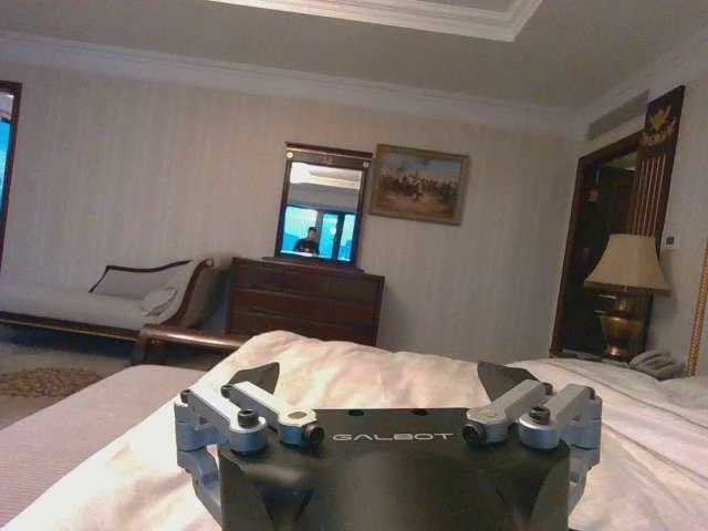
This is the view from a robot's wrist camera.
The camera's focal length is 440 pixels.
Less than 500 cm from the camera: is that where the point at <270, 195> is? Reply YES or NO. YES
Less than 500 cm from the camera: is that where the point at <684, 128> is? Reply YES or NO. YES
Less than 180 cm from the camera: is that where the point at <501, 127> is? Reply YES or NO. NO
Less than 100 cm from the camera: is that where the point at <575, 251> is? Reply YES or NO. NO
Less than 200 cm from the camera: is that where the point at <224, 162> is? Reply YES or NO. NO
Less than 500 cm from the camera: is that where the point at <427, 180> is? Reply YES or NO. YES
